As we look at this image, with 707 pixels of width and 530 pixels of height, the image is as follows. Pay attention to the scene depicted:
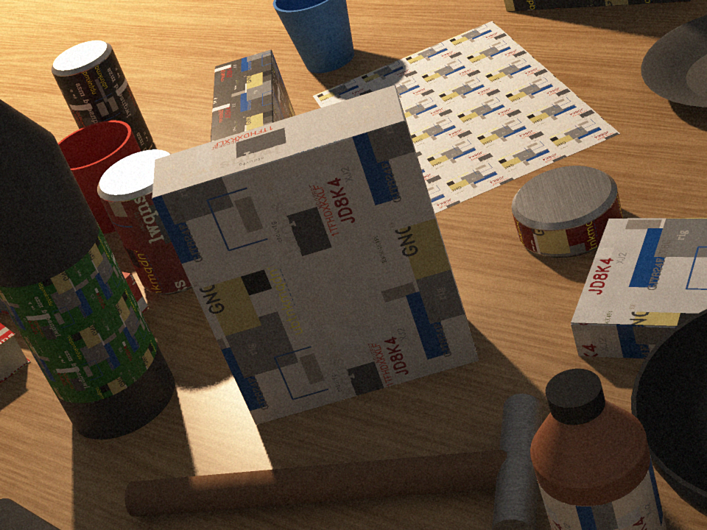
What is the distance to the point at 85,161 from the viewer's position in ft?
4.21

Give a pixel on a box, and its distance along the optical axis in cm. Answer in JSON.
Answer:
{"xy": [316, 255], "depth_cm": 87.3}

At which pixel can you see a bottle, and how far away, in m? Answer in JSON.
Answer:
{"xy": [593, 460], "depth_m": 0.680}

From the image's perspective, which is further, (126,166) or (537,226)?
(126,166)

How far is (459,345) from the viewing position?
3.051 ft

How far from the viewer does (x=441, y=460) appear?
0.83m

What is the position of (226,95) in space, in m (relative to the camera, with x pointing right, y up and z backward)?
(-0.119, 0.159, -1.196)

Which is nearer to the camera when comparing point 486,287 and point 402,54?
point 486,287

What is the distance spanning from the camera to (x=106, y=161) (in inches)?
47.42

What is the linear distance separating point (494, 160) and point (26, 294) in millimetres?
449

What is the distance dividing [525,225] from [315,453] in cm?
25.0

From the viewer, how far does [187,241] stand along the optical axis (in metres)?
0.86

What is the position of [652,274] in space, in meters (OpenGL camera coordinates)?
(0.214, -0.007, -0.913)

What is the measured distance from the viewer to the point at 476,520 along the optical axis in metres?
0.82

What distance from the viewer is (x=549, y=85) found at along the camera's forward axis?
1227mm

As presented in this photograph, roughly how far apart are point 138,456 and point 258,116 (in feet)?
1.11

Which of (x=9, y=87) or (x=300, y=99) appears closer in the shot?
(x=300, y=99)

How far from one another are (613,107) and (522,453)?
453 millimetres

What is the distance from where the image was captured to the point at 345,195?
2.783 ft
